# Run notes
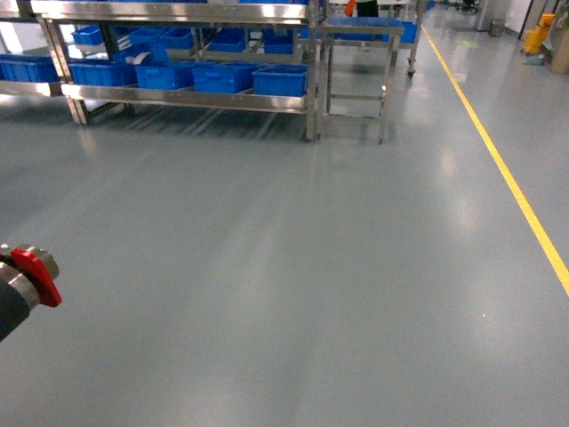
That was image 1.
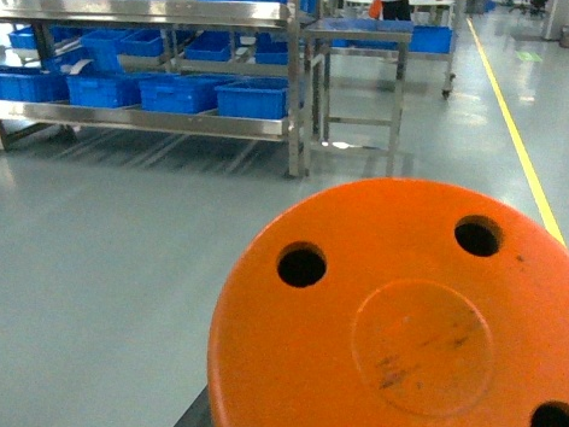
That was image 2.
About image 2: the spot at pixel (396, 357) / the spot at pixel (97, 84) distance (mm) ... 2916
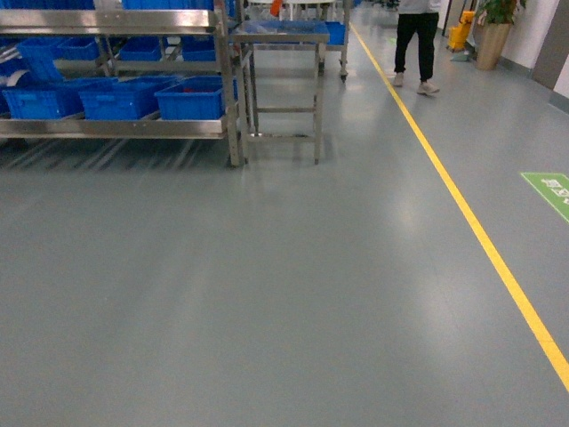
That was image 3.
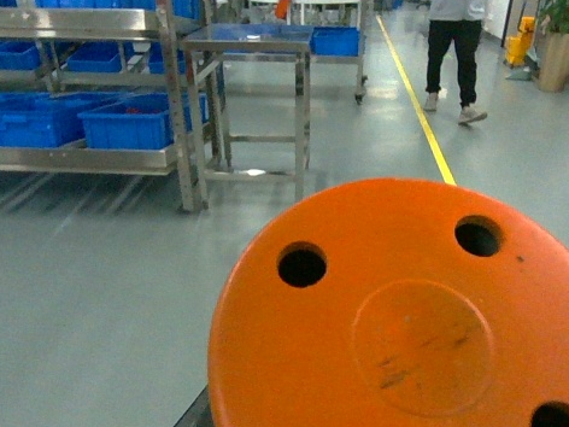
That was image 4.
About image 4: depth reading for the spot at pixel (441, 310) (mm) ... 78
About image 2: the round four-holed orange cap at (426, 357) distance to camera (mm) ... 75
